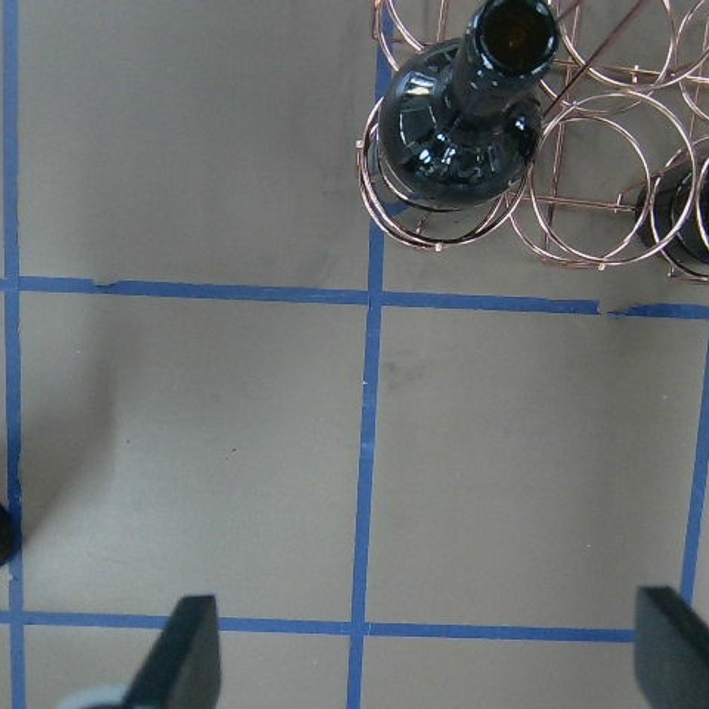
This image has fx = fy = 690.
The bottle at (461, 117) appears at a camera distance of 26.0 centimeters.
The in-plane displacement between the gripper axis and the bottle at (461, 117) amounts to 2.2 centimeters right and 13.5 centimeters up.
